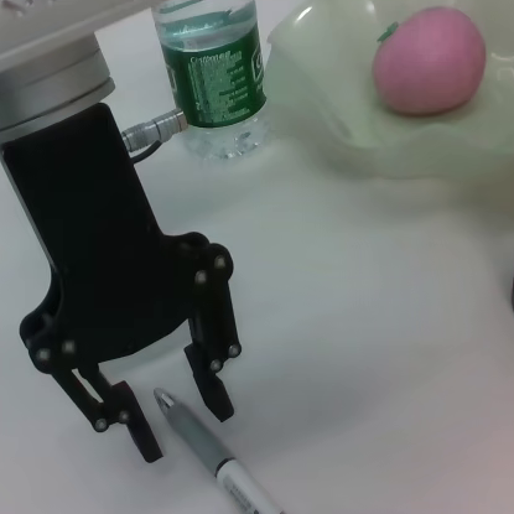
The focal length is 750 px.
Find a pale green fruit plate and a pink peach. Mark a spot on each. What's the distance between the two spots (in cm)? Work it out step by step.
Pale green fruit plate: pixel (335, 128), depth ≈ 41.7 cm
Pink peach: pixel (430, 60), depth ≈ 43.8 cm
Offset in the image plane ≈ 7.3 cm
Depth offset = 43.8 − 41.7 = 2.1 cm
Total distance = √(offset in the image plane² + depth offset²) = √(7.3² + 2.1²) = 7.6 cm
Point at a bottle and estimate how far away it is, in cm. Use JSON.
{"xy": [211, 66], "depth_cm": 43.4}
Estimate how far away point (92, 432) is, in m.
0.350
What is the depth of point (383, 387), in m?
0.337
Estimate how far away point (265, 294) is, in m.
0.392
